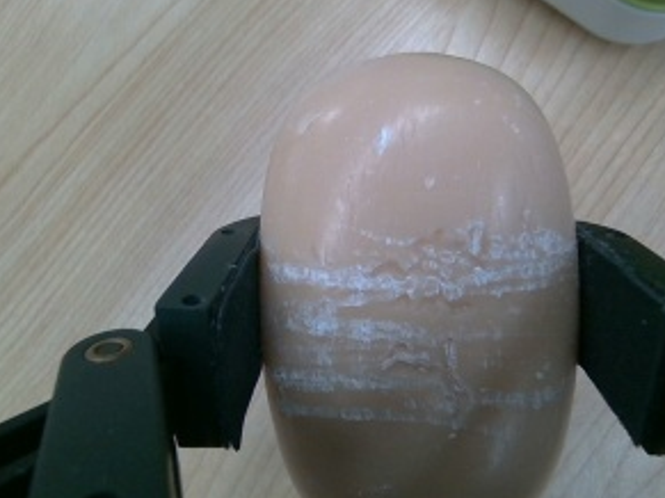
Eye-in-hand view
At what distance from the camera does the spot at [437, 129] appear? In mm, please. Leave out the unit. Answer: 72
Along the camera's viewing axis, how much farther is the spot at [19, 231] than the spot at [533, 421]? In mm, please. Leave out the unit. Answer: 106
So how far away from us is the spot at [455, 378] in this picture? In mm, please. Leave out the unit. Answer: 70
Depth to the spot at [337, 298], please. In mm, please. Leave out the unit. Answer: 72
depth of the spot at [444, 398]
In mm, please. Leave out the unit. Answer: 71
